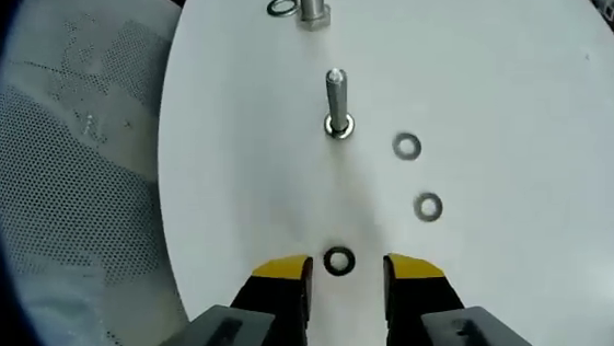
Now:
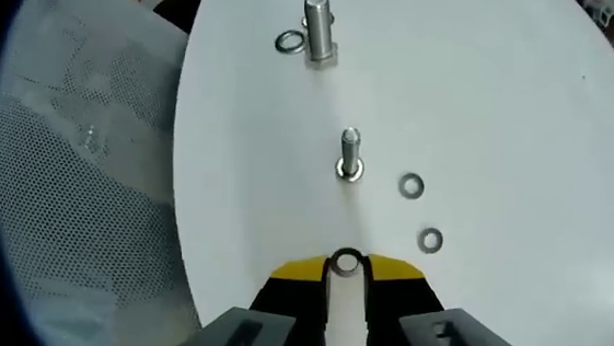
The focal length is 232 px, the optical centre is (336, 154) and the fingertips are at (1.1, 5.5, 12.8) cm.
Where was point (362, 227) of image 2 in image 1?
[353, 191]
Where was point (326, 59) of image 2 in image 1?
[318, 19]
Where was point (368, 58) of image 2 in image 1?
[362, 21]
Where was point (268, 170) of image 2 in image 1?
[253, 132]
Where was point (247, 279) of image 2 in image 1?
[234, 265]
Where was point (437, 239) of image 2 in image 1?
[436, 205]
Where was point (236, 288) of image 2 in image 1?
[223, 275]
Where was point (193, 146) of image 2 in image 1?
[180, 113]
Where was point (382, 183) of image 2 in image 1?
[375, 142]
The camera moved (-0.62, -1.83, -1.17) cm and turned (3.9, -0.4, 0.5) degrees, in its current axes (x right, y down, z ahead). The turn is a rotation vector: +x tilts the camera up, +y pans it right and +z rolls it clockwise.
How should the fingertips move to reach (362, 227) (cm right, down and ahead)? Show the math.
In image 1: (353, 191)
Lens distortion: too large to triangulate
Depth ≈ 15.8 cm
Right of the camera ≈ 1.8 cm
Down from the camera ≈ 5.2 cm
From the fingertips = (right, down, depth) - fingertips = (1.8, 5.2, 15.8) - (1.1, 5.5, 12.8) = (0.7, -0.3, 3.0) cm
Would the fingertips close on that exact spot? no
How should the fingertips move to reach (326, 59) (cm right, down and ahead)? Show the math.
In image 1: (318, 19)
Lens distortion: too large to triangulate
Depth ≈ 19.4 cm
Right of the camera ≈ -0.9 cm
Down from the camera ≈ -8.4 cm
From the fingertips = (right, down, depth) - fingertips = (-0.9, -8.4, 19.4) - (1.1, 5.5, 12.8) = (-2.0, -13.9, 6.6) cm
Would the fingertips close on that exact spot? no
